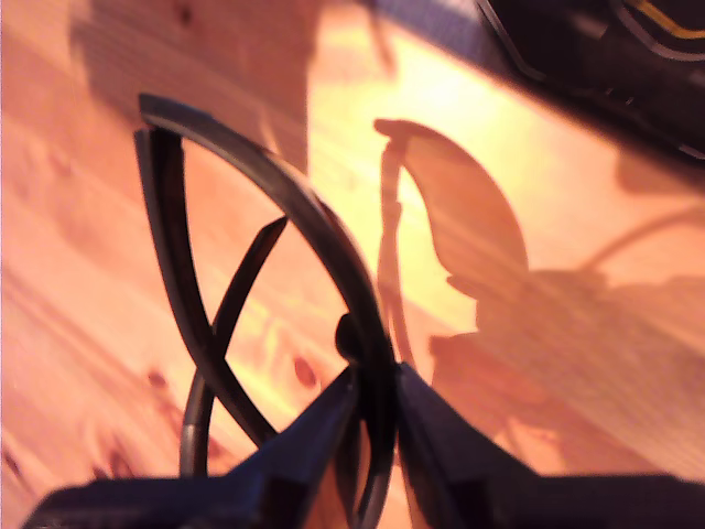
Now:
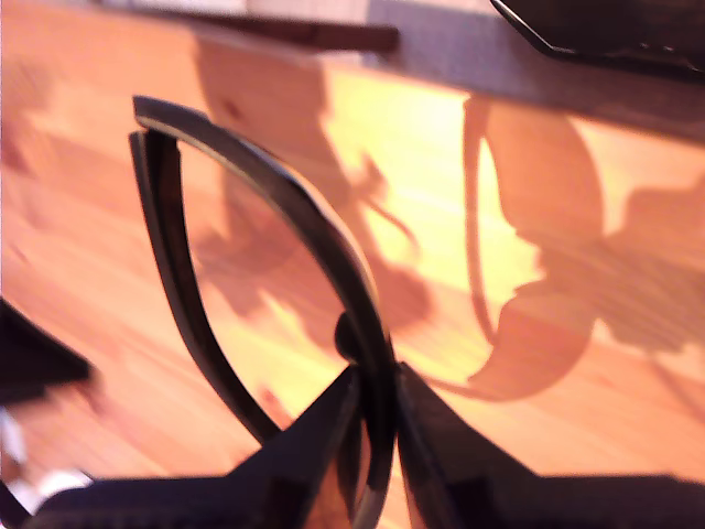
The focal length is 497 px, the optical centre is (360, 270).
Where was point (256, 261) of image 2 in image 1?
hidden
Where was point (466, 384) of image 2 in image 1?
hidden
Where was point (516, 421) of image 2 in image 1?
hidden
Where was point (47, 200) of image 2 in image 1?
out of view
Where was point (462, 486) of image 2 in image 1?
on the gripper
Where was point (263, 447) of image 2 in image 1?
on the gripper
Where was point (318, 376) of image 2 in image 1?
hidden
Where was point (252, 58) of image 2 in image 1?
out of view
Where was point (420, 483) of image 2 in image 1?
on the gripper
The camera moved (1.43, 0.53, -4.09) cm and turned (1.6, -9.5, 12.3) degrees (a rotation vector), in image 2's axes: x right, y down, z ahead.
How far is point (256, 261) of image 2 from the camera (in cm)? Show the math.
Same point in image 1: hidden, so can't triangulate
Depth ≈ 30.0 cm
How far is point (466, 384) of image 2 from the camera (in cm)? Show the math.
Same point in image 1: hidden, so can't triangulate
Depth ≈ 25.8 cm
